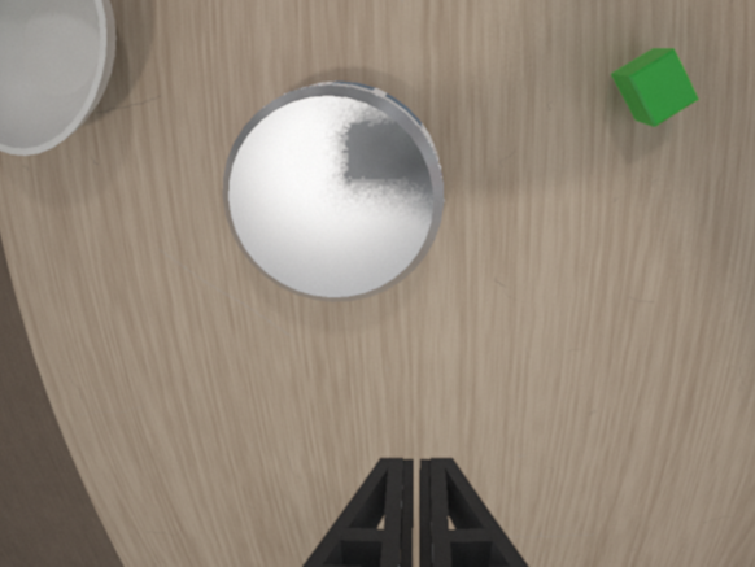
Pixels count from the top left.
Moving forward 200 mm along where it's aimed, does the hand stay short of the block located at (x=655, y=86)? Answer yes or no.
no
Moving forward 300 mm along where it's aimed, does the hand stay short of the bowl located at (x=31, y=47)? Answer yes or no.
no
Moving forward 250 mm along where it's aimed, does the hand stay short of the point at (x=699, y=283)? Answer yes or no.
no
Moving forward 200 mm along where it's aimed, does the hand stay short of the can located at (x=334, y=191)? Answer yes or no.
no
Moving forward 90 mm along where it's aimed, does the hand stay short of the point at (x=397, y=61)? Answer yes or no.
yes
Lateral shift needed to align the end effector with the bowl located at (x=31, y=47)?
181 mm to the left
